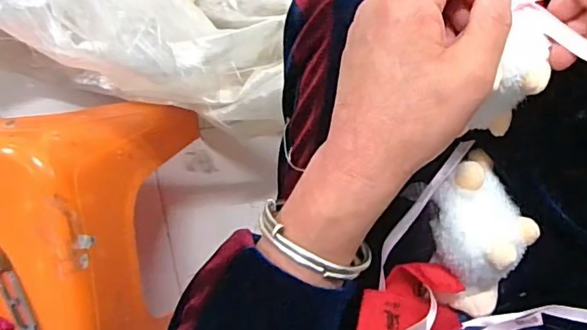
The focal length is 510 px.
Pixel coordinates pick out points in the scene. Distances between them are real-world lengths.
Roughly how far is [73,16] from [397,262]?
16.64 inches

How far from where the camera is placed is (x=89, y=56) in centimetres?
50.2

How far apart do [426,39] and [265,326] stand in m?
0.188

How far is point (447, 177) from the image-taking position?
348mm

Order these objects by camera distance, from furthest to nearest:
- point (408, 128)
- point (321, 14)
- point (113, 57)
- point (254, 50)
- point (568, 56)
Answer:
point (254, 50), point (113, 57), point (321, 14), point (568, 56), point (408, 128)

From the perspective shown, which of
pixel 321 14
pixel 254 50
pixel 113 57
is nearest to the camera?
pixel 321 14

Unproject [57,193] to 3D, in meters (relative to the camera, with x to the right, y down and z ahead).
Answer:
(-0.232, 0.028, 0.533)

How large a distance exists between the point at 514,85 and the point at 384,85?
8.6cm

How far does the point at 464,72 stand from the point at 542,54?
65 mm

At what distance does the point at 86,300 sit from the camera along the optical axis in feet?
1.801

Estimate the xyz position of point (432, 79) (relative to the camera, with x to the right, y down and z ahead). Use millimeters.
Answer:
(66, -41, 239)

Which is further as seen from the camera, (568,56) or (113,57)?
(113,57)

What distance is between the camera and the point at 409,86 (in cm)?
23.9

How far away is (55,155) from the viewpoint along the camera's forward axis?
53.5 cm

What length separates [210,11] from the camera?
0.793 metres

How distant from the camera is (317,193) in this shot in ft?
0.867

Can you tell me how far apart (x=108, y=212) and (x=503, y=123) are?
44.1 centimetres

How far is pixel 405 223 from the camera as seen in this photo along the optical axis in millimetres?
355

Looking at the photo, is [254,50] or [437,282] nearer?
[437,282]

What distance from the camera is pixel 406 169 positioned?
250 millimetres

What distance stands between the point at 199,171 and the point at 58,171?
0.311 m

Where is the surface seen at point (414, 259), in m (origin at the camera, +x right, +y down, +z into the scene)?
(0.089, 0.070, 0.372)

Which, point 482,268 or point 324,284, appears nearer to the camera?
point 324,284
